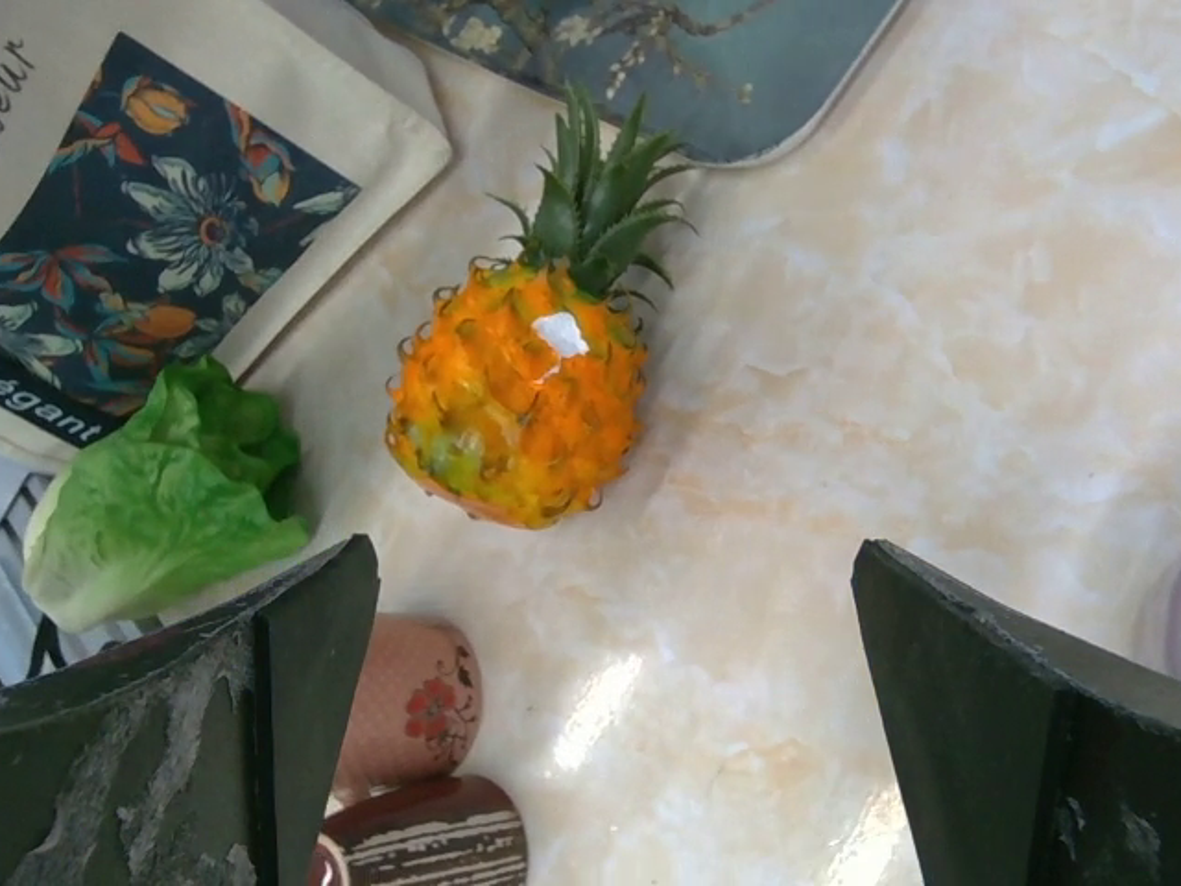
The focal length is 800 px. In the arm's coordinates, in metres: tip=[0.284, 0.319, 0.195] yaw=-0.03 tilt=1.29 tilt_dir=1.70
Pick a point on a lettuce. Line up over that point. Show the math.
Lettuce: at (155, 521)
Spot straight below the gripper: (850, 661)
Offset right in the picture ≈ -0.327 m
Offset up in the picture ≈ 0.078 m
Picture right, in the arm's axes = (cos(yaw), sin(yaw)) = (cos(-0.03), sin(-0.03)) = (1.000, -0.030)
Picture up, in the arm's axes = (-sin(yaw), cos(yaw)) = (0.030, 1.000)
Move = offset right × picture right + offset up × picture up = -0.327 × (1.000, -0.030) + 0.078 × (0.030, 1.000) = (-0.325, 0.088) m
New position = tip + move = (0.284, 0.319) + (-0.325, 0.088) = (-0.041, 0.407) m
Length of the move = √((-0.325)² + 0.088²) = 0.337 m
Lined up already (within 0.02 m)? 0.337 ≥ 0.02, so no
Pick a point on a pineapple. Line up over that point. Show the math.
Pineapple: at (513, 392)
Spot straight below the gripper: (850, 661)
Offset right in the picture ≈ -0.092 m
Offset up in the picture ≈ 0.090 m
Picture right, in the arm's axes = (cos(yaw), sin(yaw)) = (cos(-0.03), sin(-0.03)) = (1.000, -0.030)
Picture up, in the arm's axes = (-sin(yaw), cos(yaw)) = (0.030, 1.000)
Move = offset right × picture right + offset up × picture up = -0.092 × (1.000, -0.030) + 0.090 × (0.030, 1.000) = (-0.089, 0.093) m
New position = tip + move = (0.284, 0.319) + (-0.089, 0.093) = (0.195, 0.412) m
Length of the move = √((-0.089)² + 0.093²) = 0.129 m
Lined up already (within 0.02 m)? 0.129 ≥ 0.02, so no
